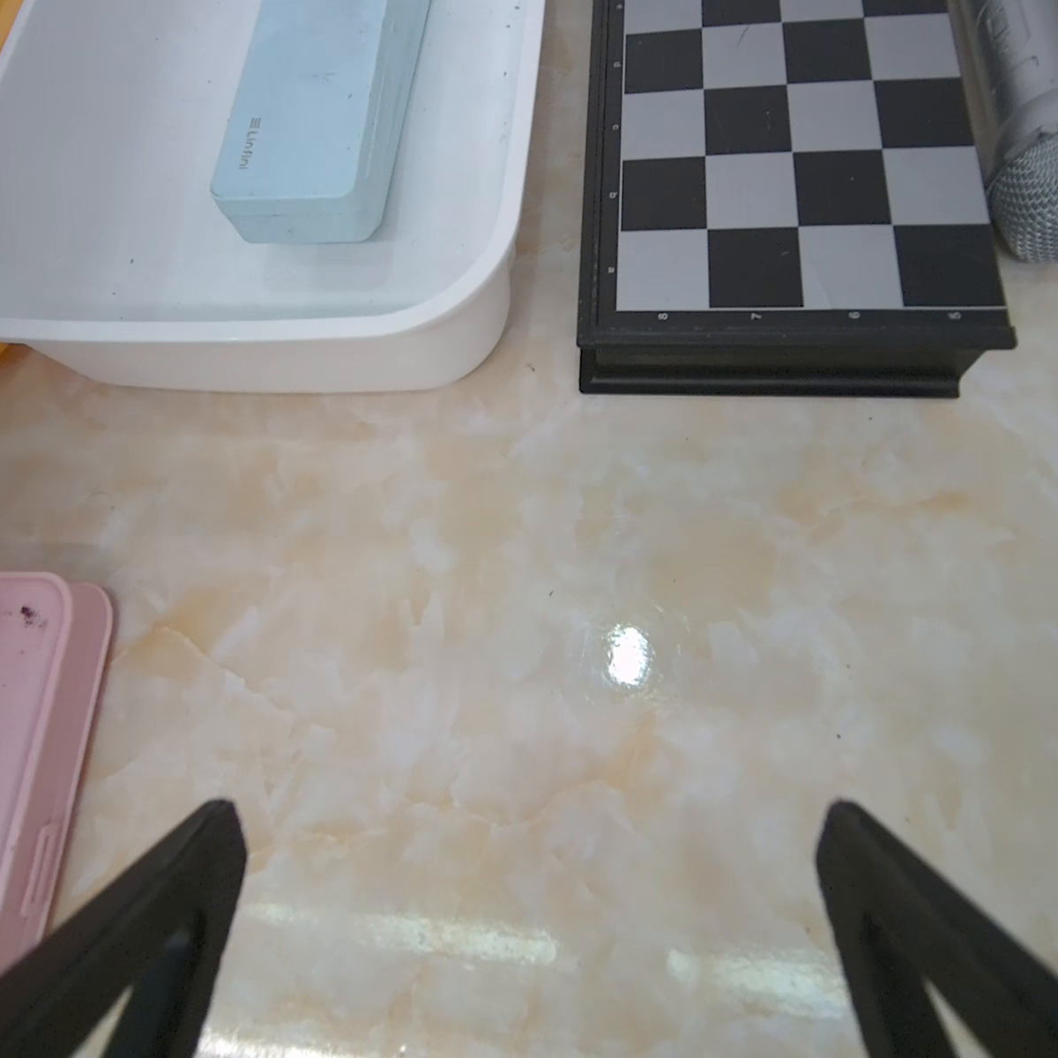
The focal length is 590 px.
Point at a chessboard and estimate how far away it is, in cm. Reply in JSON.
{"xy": [789, 258], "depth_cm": 23.7}
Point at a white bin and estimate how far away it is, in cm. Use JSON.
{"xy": [84, 251], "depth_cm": 30.6}
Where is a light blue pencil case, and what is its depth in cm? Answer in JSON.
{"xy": [301, 182], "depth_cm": 24.9}
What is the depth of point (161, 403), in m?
0.30
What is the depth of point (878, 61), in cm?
26.0
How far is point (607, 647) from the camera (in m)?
0.24
